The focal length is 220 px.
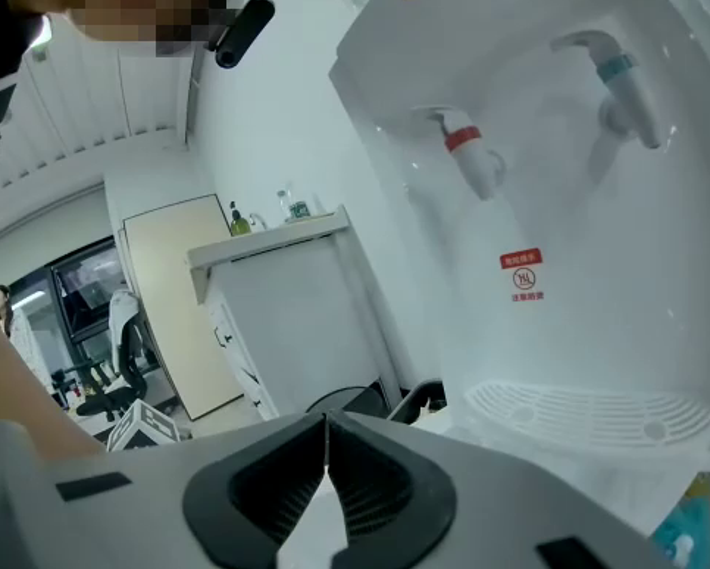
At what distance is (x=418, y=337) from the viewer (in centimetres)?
66.8

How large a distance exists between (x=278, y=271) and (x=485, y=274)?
52.7 cm

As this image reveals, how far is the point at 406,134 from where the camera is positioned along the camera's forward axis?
0.592ft

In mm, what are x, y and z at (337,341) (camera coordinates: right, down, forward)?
(-55, 184, 692)

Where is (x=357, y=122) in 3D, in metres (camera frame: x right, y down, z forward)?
(0.006, -0.162, 0.198)

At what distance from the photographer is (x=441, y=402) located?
56.6 centimetres

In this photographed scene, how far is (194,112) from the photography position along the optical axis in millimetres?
1642

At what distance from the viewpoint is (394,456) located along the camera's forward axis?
6.2cm

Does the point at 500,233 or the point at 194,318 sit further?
the point at 194,318

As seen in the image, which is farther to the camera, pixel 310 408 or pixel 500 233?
pixel 310 408

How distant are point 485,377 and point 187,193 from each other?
97.00 inches

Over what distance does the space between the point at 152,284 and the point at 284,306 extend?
154.0 centimetres

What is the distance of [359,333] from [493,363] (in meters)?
0.576

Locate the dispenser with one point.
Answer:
(563, 218)

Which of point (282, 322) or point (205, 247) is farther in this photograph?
point (282, 322)

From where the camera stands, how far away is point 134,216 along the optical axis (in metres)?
1.362

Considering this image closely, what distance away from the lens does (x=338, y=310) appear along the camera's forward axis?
71.5cm

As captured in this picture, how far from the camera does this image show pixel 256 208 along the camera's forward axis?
1.223 metres
